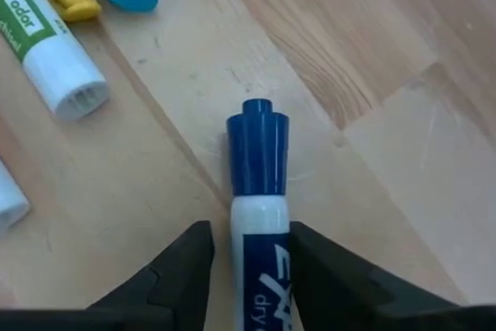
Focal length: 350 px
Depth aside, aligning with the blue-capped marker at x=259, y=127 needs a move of 0.1 centimeters right and 3.5 centimeters up.
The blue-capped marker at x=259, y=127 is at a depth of 9.2 centimeters.
